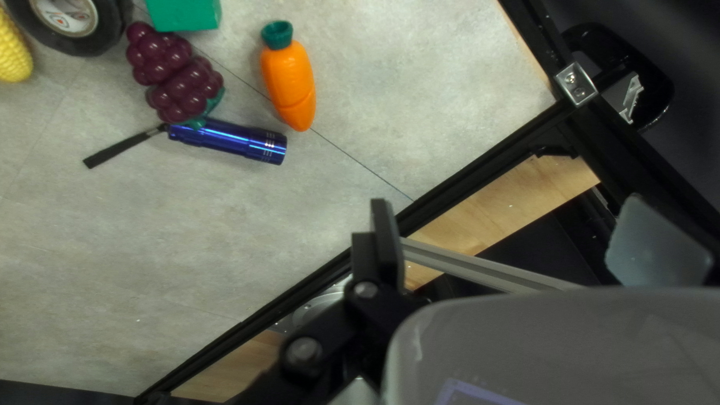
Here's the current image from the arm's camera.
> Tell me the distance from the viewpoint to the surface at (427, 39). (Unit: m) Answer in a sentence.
The z-distance from the camera to the surface at (427, 39) is 0.296 meters.
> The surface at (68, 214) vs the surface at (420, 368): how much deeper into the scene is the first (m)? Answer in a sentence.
Subtracting the depth of the surface at (420, 368) from that of the surface at (68, 214) gives 0.300 meters.
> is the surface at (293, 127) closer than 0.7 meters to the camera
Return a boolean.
True
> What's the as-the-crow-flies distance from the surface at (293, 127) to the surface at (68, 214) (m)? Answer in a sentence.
The surface at (293, 127) and the surface at (68, 214) sit about 0.234 meters from each other.
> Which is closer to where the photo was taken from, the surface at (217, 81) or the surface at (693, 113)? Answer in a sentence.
Between the surface at (693, 113) and the surface at (217, 81), the nearer to the camera turns out to be the surface at (217, 81).
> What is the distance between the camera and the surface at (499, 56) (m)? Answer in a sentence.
The camera sees the surface at (499, 56) at a depth of 0.314 meters.
